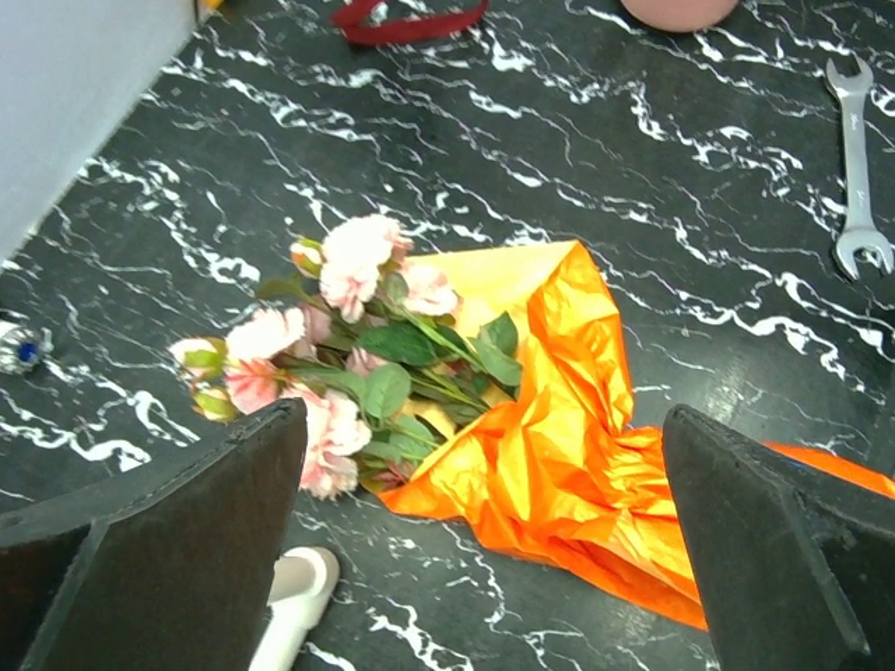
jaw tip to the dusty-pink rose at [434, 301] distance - 30.7 cm.
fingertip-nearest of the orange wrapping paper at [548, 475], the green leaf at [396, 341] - The orange wrapping paper.
